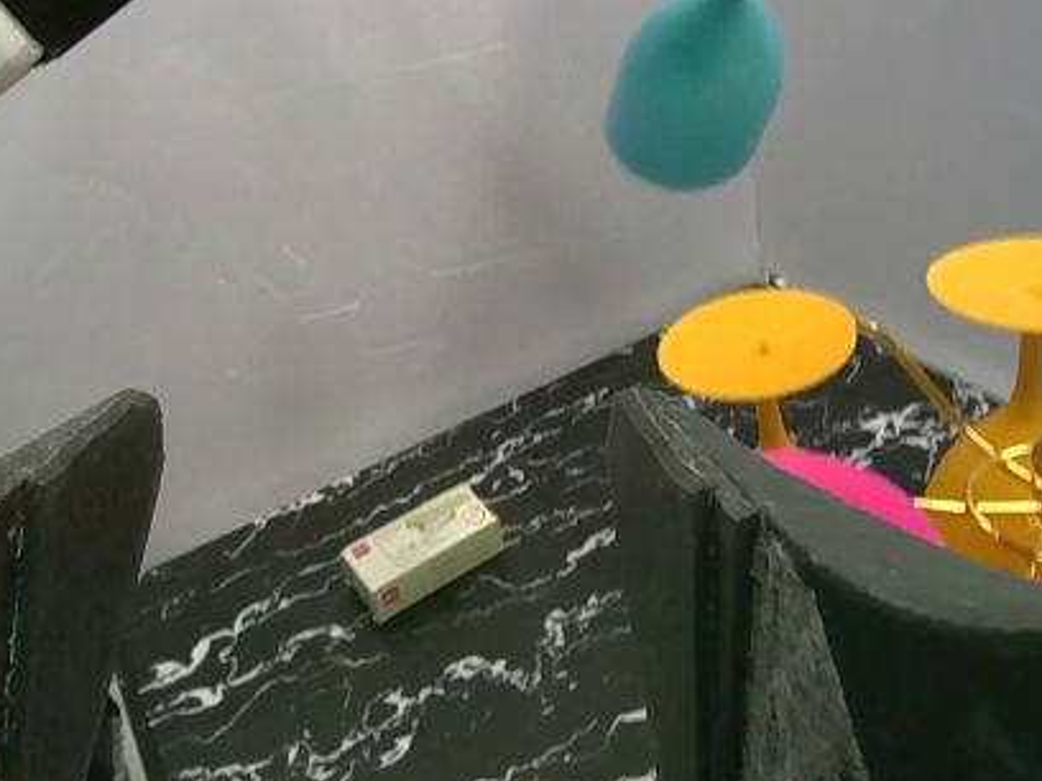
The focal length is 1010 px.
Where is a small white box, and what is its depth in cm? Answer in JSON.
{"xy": [450, 537], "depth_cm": 75.0}
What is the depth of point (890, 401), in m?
0.85
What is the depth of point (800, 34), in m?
0.91
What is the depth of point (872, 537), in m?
0.09
